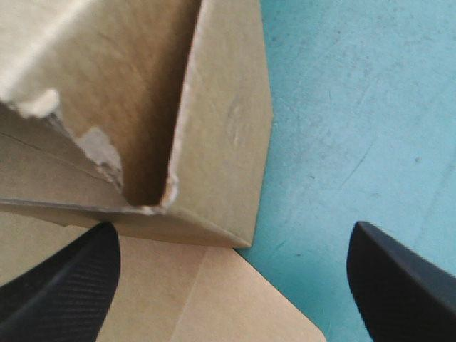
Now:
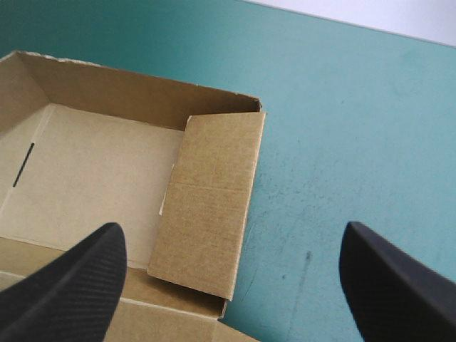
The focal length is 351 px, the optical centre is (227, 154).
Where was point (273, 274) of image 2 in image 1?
[400, 154]
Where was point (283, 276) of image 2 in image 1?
[417, 160]
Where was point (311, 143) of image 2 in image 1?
out of view
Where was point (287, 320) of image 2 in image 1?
[415, 223]
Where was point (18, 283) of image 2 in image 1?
on the gripper
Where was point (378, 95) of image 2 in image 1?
out of view
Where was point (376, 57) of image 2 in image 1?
out of view
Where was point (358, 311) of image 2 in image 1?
on the gripper
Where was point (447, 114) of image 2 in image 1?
out of view
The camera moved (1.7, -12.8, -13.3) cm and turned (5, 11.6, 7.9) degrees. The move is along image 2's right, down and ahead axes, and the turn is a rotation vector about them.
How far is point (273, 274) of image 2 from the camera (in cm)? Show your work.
In image 1: (400, 154)
Lens distortion: small
Without the rotation = (400, 154) rotated by (-5, -11.6, -7.9) degrees = (320, 166)
Parallax in y = 166 - 274 = -108 px
Pixels from centre = 166 - 154 = 12 px
Depth = (focal length × move down - pixels from centre × move ahead) / parallax = (351 × (-12.8) - 12 × (-13.3)) / (-108) = (-4492.8 - (-159.6)) / (-108) = -4333.2 / (-108) = 40.1 cm
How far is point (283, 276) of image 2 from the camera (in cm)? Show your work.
In image 1: (417, 160)
Lens distortion: small
Without the rotation = (417, 160) rotated by (-5, -11.6, -7.9) degrees = (335, 170)
Parallax in y = 170 - 276 = -106 px
Pixels from centre = 170 - 154 = 16 px
Depth = (focal length × move down - pixels from centre × move ahead) / parallax = (351 × (-12.8) - 16 × (-13.3)) / (-106) = (-4492.8 - (-212.8)) / (-106) = -4280 / (-106) = 40.4 cm
